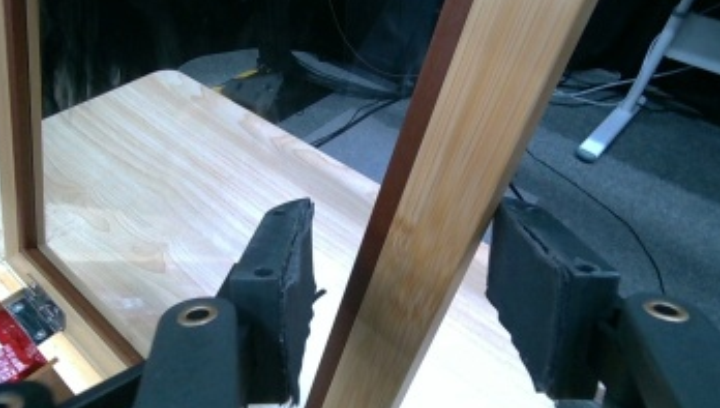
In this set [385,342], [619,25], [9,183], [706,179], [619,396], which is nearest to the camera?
[619,396]

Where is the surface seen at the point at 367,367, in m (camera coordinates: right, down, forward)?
(0.002, 0.035, 0.098)

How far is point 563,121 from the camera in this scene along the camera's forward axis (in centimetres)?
162.9

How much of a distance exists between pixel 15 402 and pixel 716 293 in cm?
145.7

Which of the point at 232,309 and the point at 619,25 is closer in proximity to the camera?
the point at 232,309

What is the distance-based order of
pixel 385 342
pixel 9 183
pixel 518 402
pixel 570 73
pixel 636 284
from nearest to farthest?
pixel 385 342, pixel 9 183, pixel 518 402, pixel 636 284, pixel 570 73

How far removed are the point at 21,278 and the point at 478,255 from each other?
1.002 feet

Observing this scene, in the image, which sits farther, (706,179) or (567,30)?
(706,179)

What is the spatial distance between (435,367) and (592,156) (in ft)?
4.546

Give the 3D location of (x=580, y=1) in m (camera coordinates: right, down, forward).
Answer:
(0.034, -0.031, 0.068)

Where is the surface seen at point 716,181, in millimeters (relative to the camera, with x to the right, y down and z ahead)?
(1158, -74, 1438)

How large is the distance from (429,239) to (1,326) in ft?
0.881

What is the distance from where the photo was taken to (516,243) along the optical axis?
0.085 metres

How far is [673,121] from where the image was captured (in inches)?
65.36

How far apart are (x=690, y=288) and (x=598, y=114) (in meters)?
0.763

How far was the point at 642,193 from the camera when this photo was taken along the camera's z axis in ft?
4.526

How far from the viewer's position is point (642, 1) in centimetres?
164.0

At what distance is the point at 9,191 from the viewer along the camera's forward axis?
0.736 feet

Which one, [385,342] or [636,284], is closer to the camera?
[385,342]

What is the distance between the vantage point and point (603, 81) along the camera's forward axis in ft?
5.910

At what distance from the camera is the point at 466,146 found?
77mm

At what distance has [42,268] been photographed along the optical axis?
234 mm
